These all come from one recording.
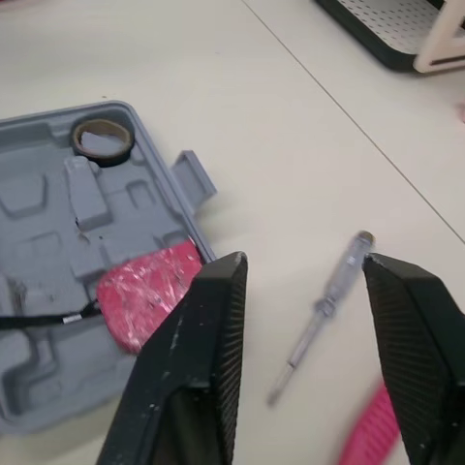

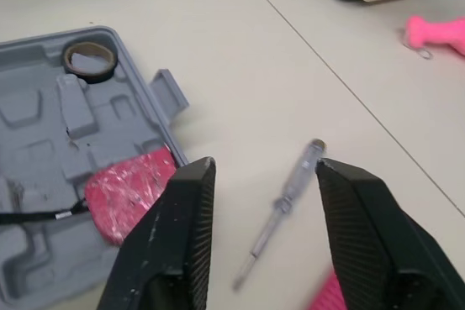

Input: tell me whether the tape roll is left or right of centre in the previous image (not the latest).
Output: left
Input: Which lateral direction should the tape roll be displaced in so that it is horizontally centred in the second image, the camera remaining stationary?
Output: right
